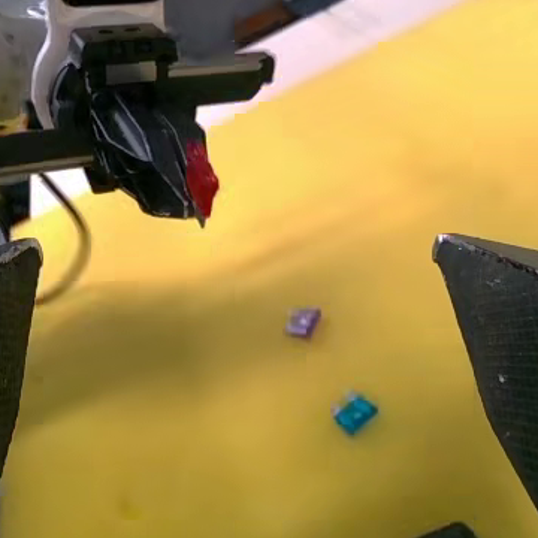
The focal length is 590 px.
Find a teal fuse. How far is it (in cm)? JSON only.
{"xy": [357, 411], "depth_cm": 28.4}
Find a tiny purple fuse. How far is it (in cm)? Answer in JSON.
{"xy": [304, 320], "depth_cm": 34.1}
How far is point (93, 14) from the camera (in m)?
0.234
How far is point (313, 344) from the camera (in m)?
0.331
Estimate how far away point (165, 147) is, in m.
0.187
